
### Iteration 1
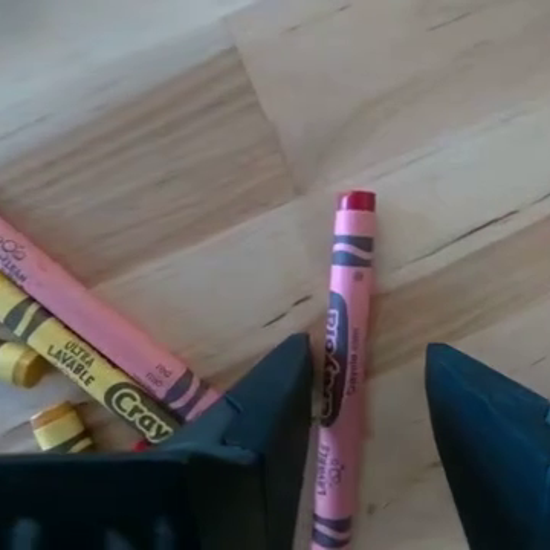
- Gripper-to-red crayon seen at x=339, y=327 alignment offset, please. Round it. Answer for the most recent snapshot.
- 1 cm left and 1 cm up

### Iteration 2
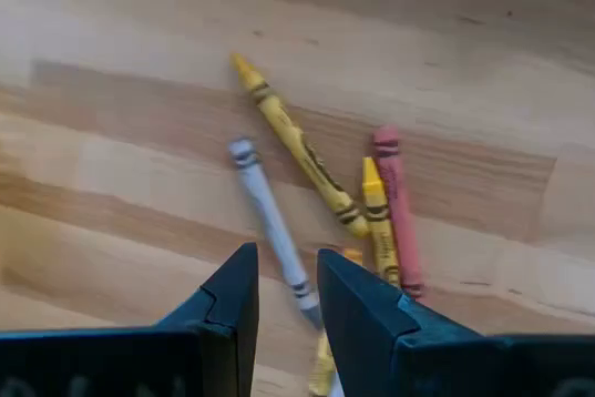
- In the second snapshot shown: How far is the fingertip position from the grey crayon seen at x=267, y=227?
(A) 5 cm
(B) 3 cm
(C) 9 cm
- (A)

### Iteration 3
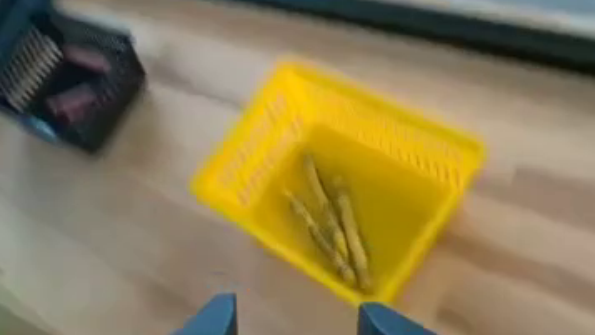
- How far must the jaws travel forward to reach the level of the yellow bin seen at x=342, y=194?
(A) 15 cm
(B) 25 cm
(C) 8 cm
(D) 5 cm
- (B)
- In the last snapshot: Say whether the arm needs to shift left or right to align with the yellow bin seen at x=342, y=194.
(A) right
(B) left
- (A)
